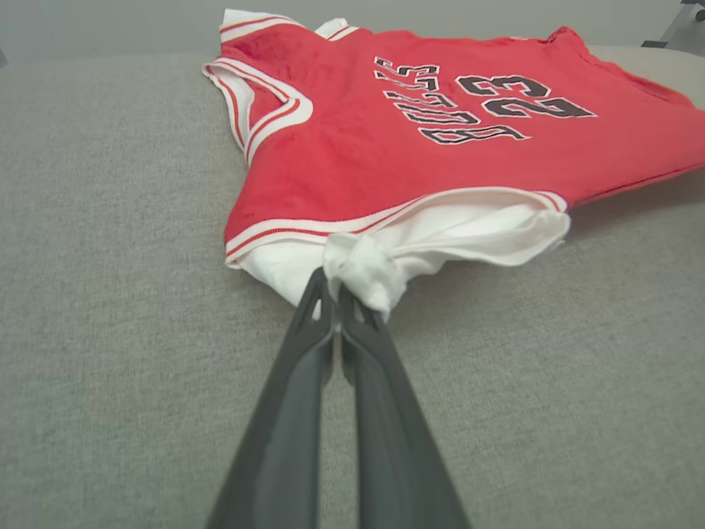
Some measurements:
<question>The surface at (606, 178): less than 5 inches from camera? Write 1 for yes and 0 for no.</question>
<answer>0</answer>
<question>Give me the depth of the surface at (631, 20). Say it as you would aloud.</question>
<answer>twenty-seven inches</answer>
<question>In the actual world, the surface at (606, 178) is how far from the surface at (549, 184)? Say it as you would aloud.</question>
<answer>two inches</answer>
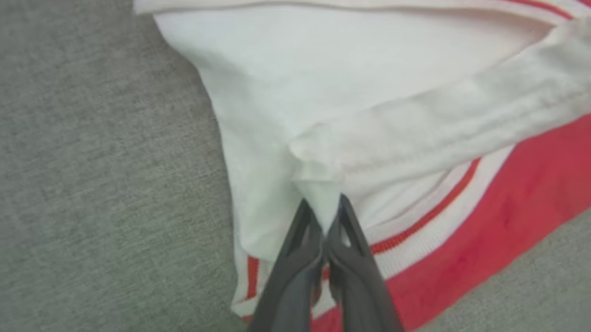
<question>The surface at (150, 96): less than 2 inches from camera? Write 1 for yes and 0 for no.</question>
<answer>0</answer>
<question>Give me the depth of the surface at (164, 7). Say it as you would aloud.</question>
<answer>four inches</answer>
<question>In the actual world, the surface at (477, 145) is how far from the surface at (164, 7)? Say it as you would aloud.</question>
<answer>four inches</answer>
